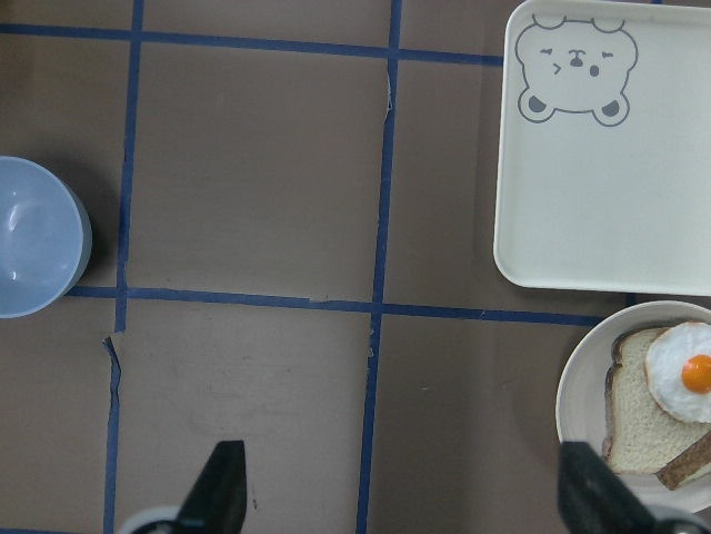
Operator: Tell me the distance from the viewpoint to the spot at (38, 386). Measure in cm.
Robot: 47.8 centimetres
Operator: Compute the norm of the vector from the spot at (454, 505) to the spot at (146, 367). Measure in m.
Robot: 0.319 metres
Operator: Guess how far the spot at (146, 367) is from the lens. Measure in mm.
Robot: 480 millimetres
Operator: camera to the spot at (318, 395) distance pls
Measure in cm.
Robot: 48.3 centimetres
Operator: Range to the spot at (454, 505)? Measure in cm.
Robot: 48.7 centimetres
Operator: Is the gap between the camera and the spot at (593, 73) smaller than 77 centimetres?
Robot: Yes
